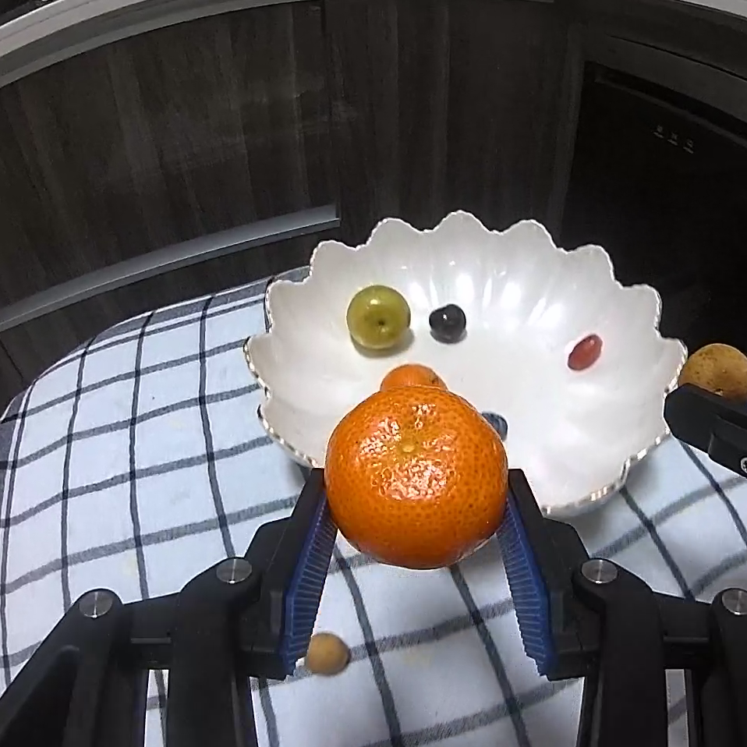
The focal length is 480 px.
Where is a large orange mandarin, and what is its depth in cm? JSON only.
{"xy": [414, 461], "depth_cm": 9.9}
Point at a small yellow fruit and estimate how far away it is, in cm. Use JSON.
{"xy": [717, 369], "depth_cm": 13.0}
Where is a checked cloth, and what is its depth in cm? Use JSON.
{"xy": [132, 468], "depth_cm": 29.4}
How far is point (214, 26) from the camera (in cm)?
43.9
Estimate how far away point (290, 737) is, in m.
0.180
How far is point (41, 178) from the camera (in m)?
0.451
